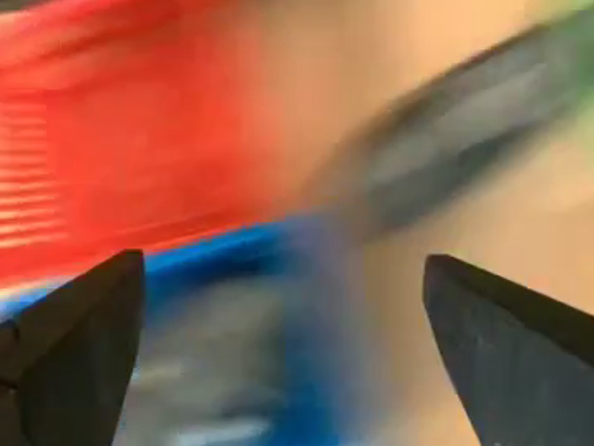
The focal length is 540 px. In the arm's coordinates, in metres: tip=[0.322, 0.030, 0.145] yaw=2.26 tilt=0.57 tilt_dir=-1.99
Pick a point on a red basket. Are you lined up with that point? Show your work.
Red basket: at (92, 126)
Going straight down, the gripper lands at: (345, 269)
Gap right in the picture ≈ -0.121 m
Gap up in the picture ≈ 0.071 m
Picture right, in the arm's axes = (cos(yaw), sin(yaw)) = (cos(2.26), sin(2.26)) = (-0.636, 0.772)
Picture up, in the arm's axes = (-sin(yaw), cos(yaw)) = (-0.772, -0.636)
Move = gap right × picture right + gap up × picture up = -0.121 × (-0.636, 0.772) + 0.071 × (-0.772, -0.636) = (0.022, -0.139) m
Goal = tip + move = (0.322, 0.030) + (0.022, -0.139) = (0.344, -0.109) m
Length of the move = √(0.022² + (-0.139)²) = 0.141 m
Lined up (within 0.02 m)? 0.141 ≥ 0.02, so no
